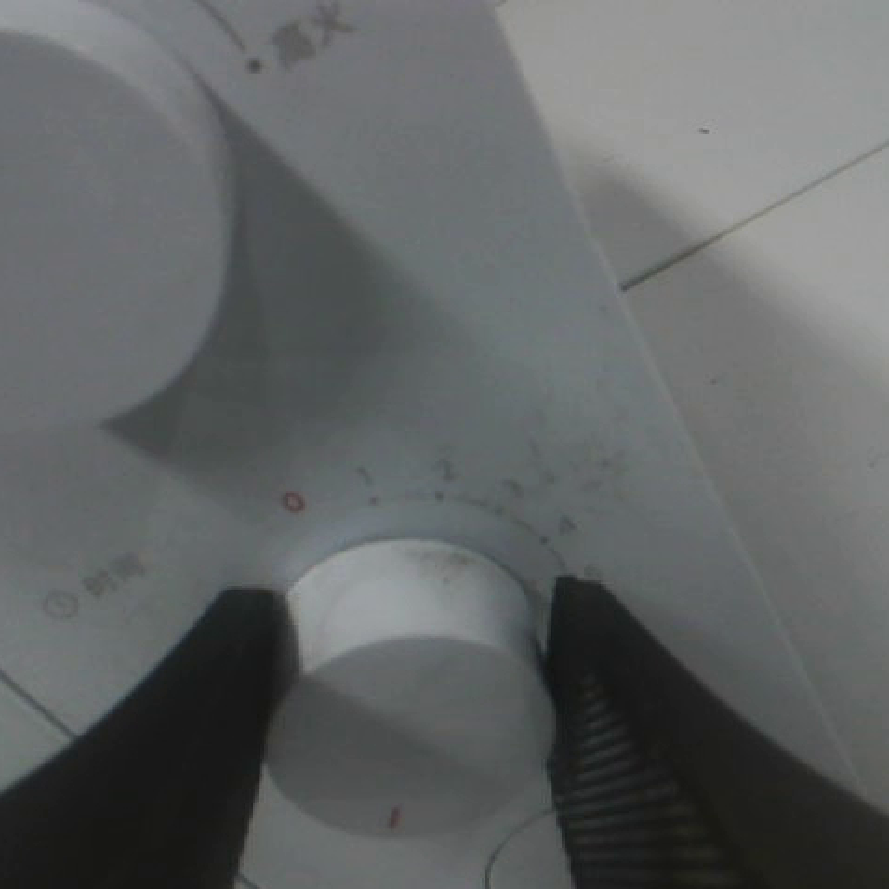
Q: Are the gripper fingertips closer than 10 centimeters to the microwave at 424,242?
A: Yes.
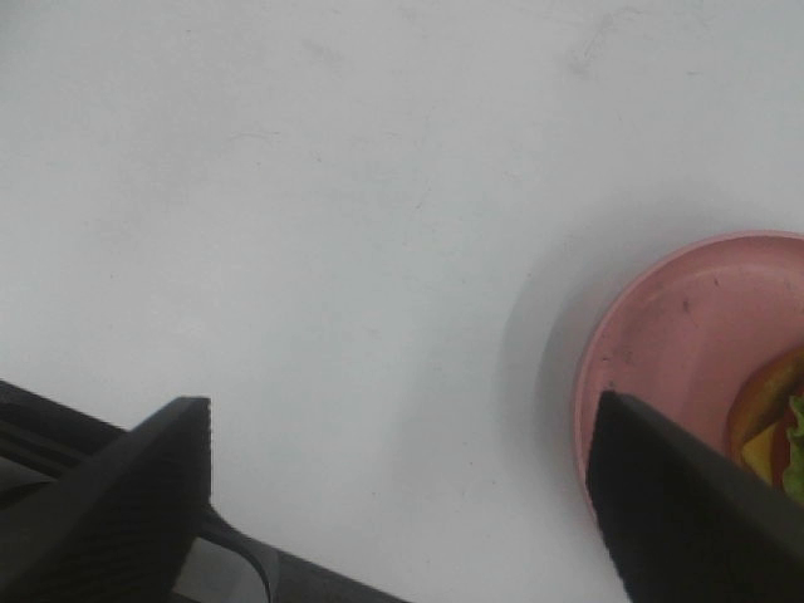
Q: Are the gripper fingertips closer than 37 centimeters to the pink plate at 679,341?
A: Yes.
